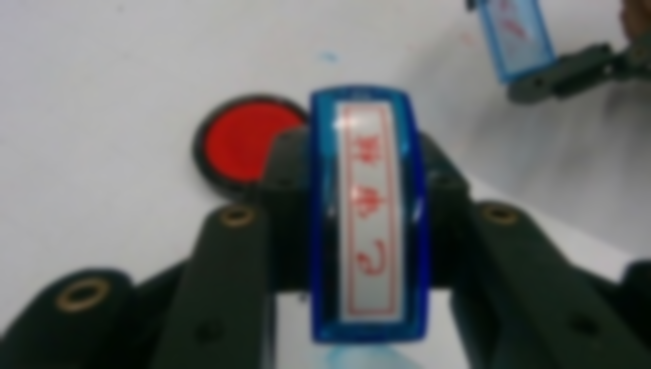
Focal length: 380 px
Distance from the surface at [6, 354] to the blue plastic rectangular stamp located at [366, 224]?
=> 60 mm
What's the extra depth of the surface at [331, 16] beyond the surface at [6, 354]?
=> 241 mm
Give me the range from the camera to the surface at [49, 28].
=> 269 mm
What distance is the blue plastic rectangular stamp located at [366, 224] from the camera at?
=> 81 mm
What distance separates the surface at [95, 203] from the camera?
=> 197 mm
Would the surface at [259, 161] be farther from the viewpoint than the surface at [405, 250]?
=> Yep
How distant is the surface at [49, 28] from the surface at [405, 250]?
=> 310 mm
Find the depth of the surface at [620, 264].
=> 190 mm
